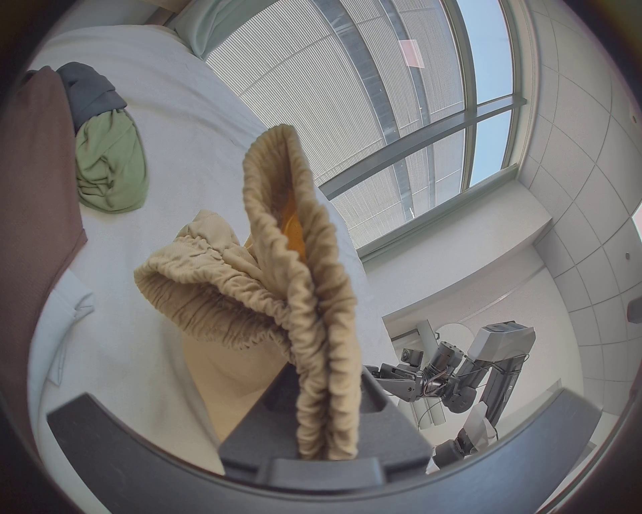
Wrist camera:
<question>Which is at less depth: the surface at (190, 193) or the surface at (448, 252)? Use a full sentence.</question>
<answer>Of the surface at (448, 252) and the surface at (190, 193), the one nearer the lens is the surface at (190, 193).</answer>
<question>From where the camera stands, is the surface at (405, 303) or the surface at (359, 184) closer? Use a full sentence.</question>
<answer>Between the surface at (405, 303) and the surface at (359, 184), the one closer to the camera is the surface at (359, 184).</answer>
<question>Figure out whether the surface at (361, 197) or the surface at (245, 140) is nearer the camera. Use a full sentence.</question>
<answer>Out of the surface at (245, 140) and the surface at (361, 197), closest to the camera is the surface at (245, 140).</answer>
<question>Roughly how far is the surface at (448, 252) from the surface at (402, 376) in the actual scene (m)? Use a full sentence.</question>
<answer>The surface at (402, 376) lies at a distance from the surface at (448, 252) of about 2.01 meters.</answer>
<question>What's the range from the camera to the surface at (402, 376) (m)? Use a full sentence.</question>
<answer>From the lens, the surface at (402, 376) is about 0.24 meters away.</answer>
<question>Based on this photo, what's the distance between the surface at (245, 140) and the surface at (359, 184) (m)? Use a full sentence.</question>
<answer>Between the surface at (245, 140) and the surface at (359, 184), the distance is 1.17 meters.</answer>
